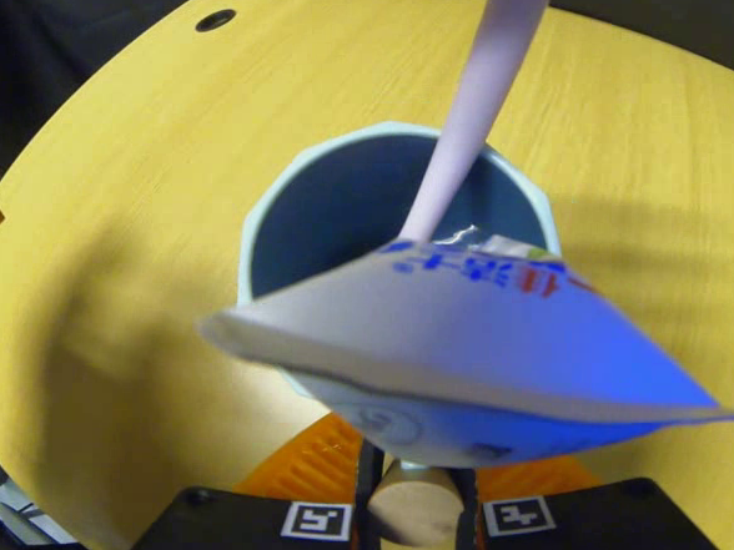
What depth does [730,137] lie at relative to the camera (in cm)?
18.8

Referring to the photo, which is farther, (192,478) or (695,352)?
(192,478)

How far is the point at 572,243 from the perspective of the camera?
19.0cm

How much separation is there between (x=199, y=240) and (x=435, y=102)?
7.18 inches

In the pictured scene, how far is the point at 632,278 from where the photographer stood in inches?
6.92

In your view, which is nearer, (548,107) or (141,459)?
(141,459)

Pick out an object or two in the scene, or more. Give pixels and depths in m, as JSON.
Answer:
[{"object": "cup", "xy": [351, 201], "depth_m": 0.131}]

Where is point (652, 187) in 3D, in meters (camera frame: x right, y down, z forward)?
(0.171, -0.055, 0.190)

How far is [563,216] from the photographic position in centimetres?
19.6

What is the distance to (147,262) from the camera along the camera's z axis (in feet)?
0.756

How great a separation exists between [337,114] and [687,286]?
25.0 centimetres

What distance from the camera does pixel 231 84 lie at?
0.917 ft

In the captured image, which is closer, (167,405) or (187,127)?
(167,405)

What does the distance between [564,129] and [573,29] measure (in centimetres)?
15.1

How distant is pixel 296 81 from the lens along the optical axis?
26.7cm

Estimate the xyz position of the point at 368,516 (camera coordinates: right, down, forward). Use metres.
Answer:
(-0.002, 0.061, 0.073)

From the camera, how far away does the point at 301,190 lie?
0.113 meters

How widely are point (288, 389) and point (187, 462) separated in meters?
0.083
